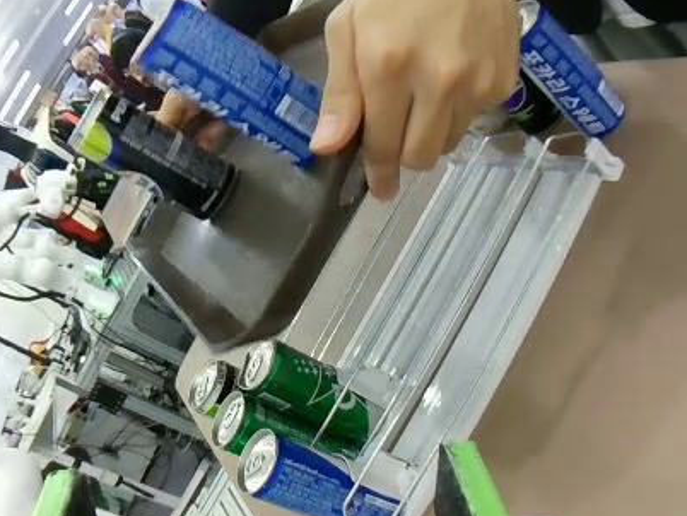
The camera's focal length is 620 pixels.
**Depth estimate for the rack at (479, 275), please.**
About 0.556 m.

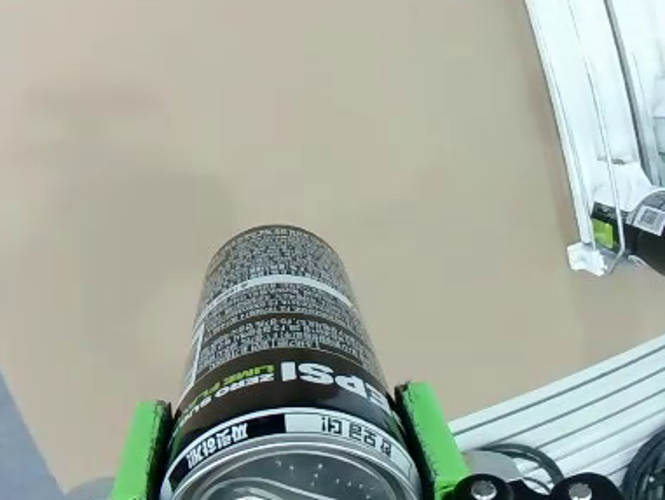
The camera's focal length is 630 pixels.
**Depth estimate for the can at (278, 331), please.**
About 0.150 m.

